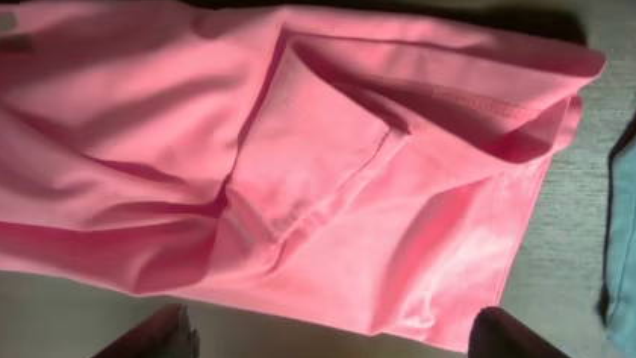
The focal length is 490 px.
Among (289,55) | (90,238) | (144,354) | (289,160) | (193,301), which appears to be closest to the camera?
(144,354)

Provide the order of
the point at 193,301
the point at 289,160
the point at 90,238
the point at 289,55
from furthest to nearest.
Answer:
the point at 193,301 > the point at 90,238 > the point at 289,160 > the point at 289,55

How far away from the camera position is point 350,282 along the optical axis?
0.896 ft

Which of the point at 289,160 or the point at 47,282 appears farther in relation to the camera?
the point at 47,282

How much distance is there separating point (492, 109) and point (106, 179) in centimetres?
16.8

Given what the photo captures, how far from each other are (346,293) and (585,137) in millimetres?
146

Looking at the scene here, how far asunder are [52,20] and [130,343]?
0.595ft

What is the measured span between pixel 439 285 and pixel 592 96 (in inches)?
4.71

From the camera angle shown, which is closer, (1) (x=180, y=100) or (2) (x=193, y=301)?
(1) (x=180, y=100)

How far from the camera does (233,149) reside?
214mm

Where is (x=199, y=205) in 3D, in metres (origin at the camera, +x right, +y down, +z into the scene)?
(-0.057, 0.013, 0.241)

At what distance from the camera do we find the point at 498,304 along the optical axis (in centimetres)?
27.9

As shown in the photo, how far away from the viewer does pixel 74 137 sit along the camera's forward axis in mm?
219

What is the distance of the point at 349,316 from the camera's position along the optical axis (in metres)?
0.286

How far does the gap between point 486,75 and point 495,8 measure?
0.102 ft

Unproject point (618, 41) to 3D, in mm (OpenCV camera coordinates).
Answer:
(119, -54, 187)

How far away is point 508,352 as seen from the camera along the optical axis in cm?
7.7

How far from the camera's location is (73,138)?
220 millimetres

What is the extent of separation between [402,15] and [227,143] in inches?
3.53

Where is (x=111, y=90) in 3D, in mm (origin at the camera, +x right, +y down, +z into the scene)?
(-88, -38, 210)

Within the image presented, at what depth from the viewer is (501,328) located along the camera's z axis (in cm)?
8.1

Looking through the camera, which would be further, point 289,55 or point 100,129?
point 100,129

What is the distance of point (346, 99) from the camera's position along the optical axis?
18.7 centimetres
